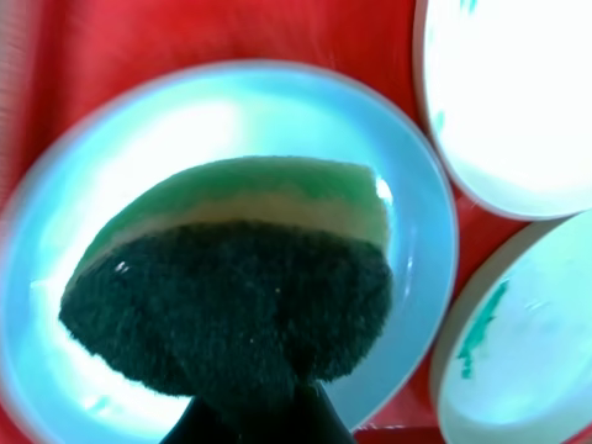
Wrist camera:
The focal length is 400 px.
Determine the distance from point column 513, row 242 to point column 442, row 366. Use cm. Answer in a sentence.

The Euclidean distance from point column 513, row 242 to point column 442, row 366 measures 7.9 cm.

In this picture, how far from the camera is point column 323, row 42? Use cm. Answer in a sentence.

The image puts point column 323, row 42 at a depth of 14.9 cm.

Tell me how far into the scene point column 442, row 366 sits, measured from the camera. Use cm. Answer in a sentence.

Measured from the camera, point column 442, row 366 is 23.2 cm away.

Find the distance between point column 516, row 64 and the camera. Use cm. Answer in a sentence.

Point column 516, row 64 appears at a camera distance of 18.2 cm.

